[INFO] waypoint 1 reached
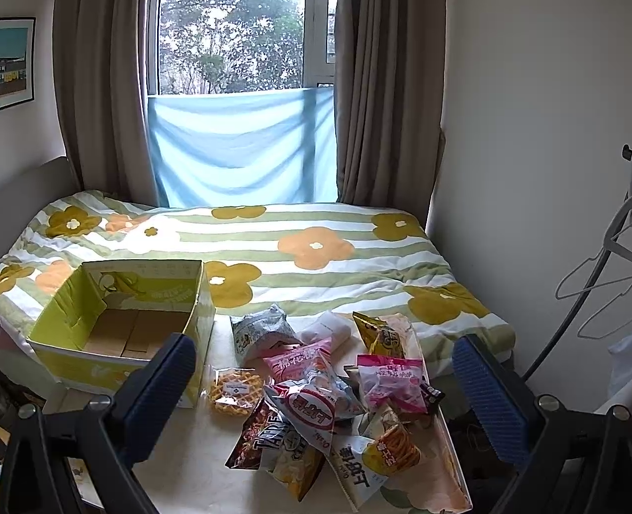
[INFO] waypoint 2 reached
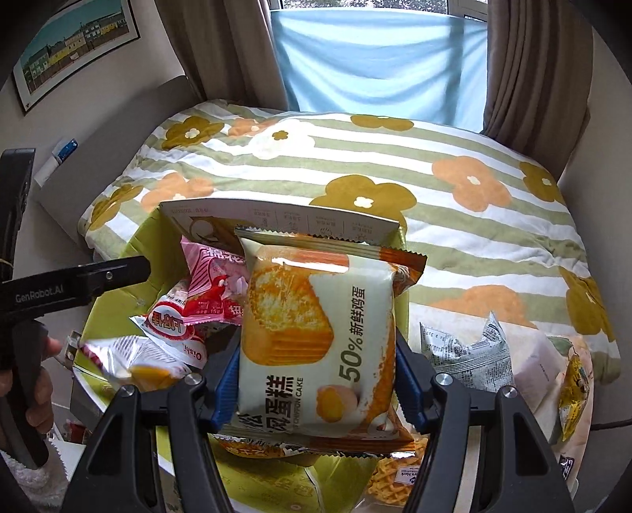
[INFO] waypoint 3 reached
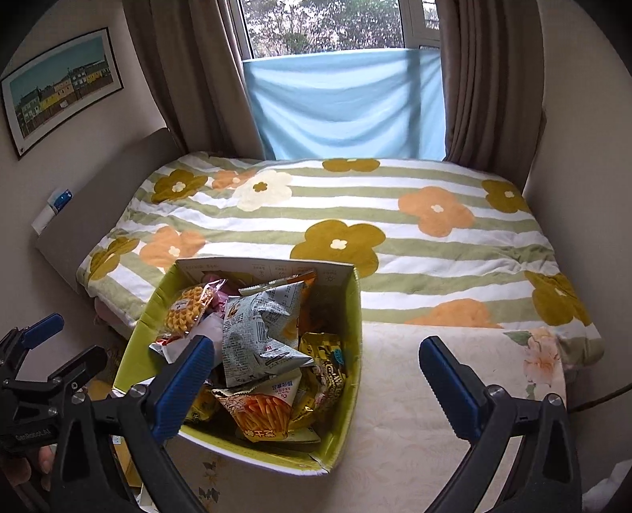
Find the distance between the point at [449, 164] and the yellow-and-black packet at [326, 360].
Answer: Around 101.7 centimeters
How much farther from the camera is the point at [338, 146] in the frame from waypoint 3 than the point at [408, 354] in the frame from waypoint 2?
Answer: 115.4 centimeters
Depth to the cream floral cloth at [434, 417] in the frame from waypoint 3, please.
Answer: Around 23.9 centimeters
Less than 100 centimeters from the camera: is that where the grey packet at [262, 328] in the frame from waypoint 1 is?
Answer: Yes
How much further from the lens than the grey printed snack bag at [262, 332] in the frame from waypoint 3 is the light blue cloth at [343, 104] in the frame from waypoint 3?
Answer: Around 85.5 centimeters
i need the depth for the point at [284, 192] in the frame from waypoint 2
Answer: Around 62.8 centimeters
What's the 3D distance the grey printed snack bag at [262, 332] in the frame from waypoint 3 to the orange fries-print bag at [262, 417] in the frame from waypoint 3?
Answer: Around 8.6 centimeters
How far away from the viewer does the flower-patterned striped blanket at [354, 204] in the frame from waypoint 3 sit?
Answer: Around 81.7 centimeters
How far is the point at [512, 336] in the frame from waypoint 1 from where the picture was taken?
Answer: Around 61.7 centimeters
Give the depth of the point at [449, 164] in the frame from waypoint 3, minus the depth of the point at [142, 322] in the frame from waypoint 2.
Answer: 72.4 centimeters
